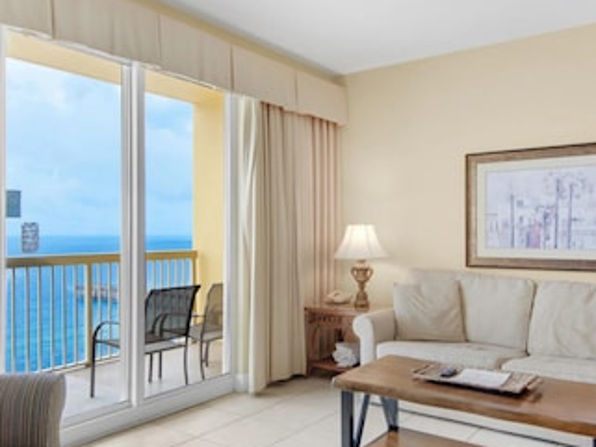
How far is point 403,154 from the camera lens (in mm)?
4359

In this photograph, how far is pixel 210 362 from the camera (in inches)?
177

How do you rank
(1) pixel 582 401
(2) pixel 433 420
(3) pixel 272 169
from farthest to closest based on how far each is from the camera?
1. (3) pixel 272 169
2. (2) pixel 433 420
3. (1) pixel 582 401

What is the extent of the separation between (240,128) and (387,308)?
5.94 ft

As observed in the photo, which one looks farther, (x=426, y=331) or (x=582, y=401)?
(x=426, y=331)

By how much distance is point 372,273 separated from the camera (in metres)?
4.29

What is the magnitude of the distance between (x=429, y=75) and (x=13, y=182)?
308 centimetres

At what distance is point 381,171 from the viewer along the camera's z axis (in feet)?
14.7

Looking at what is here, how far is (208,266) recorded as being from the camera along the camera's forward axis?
514 centimetres

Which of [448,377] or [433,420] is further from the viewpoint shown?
[433,420]

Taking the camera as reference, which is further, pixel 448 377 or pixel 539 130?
pixel 539 130

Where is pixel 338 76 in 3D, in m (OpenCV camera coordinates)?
(0.38, -1.31, 4.75)

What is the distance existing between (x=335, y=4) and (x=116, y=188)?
1761 millimetres

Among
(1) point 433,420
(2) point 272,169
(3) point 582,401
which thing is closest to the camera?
(3) point 582,401

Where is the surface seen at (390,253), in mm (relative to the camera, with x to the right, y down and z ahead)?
(795, 257, 4389)

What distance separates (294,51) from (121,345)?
99.6 inches

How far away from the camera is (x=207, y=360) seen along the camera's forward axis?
4.30 metres

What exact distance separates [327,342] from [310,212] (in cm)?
111

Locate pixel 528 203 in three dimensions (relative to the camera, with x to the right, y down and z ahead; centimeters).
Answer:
(167, -14, 370)

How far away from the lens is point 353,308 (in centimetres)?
406

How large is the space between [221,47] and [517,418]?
283 cm

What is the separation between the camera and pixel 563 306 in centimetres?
328

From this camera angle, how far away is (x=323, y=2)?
325 centimetres
